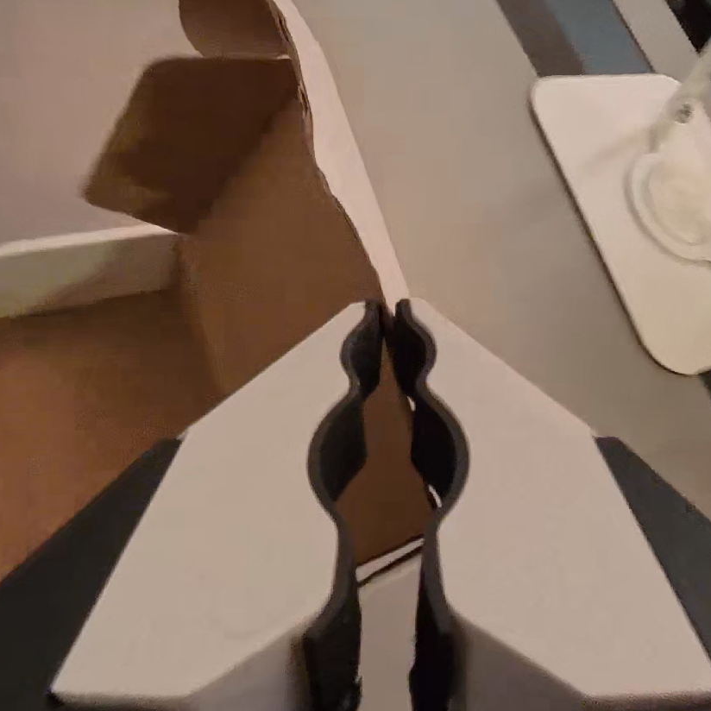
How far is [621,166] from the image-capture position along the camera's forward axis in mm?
476

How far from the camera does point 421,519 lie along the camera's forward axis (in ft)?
0.504

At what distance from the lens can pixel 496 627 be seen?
0.068 metres

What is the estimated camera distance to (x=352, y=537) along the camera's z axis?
0.545ft

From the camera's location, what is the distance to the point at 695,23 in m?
1.944

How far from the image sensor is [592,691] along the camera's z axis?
6.2 centimetres

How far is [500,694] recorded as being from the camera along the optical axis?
68 millimetres

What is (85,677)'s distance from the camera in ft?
0.215
